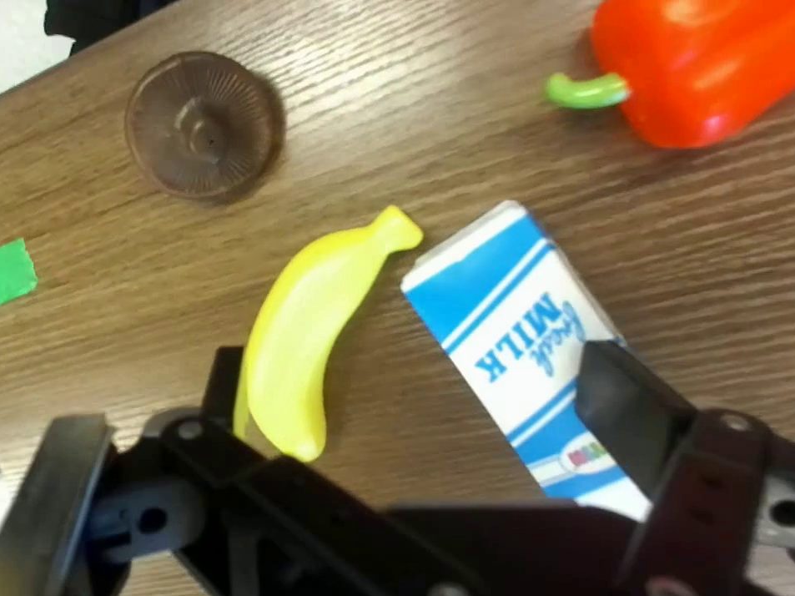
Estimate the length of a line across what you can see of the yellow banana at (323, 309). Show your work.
Actual span ≈ 8.3 cm
Edge pixels: (265, 436), (363, 226)
Apparent span = √((363 - 265)² + (436 - 226)²) = 232 px
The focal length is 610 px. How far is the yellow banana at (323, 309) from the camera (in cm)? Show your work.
Distance from the camera = focal length · actual span / apparent span = 610 · 8.3 / 232 = 21.8 cm
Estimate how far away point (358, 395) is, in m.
0.233
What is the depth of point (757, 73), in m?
0.145
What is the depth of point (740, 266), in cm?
18.8
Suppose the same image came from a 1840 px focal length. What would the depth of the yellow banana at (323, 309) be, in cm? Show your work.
Distance from the camera = focal length · actual span / apparent span = 1840 · 8.3 / 232 = 65.8 cm
